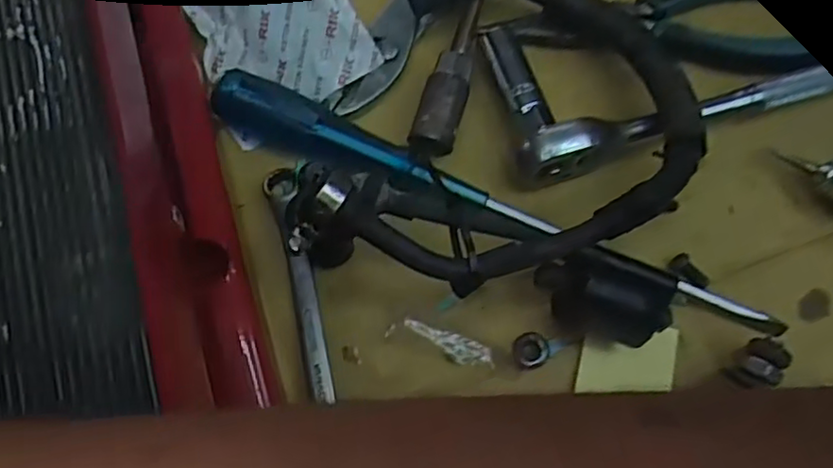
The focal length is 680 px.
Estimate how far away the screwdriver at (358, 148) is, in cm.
32.7
